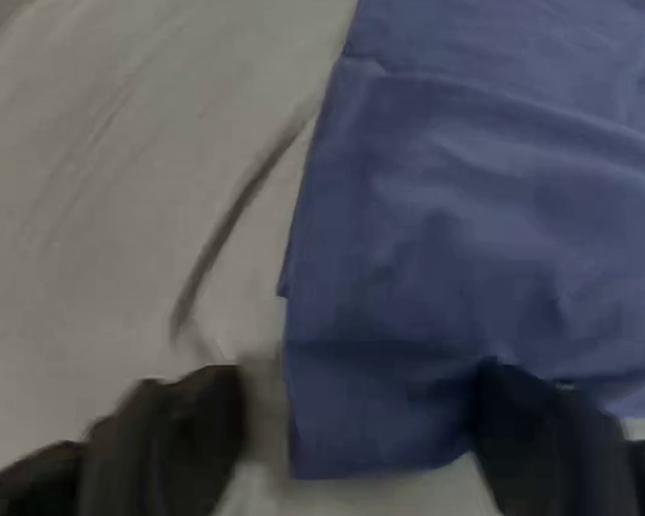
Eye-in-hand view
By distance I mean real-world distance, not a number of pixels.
The estimated distance from pixel (550, 56) to pixel (177, 379) is 8.6 inches.
The picture puts pixel (344, 86) at a depth of 5.2 inches.
Weighing pixel (70, 183) against pixel (177, 379) for camera distance, the nearer is pixel (177, 379).
Looking through the camera, pixel (208, 232) is about 4.6 inches away.
The distance between the lens and pixel (363, 209) is 4.5 inches.
The range from the camera to pixel (550, 56) is 5.4 inches.
The picture puts pixel (637, 379) at a depth of 3.6 inches.
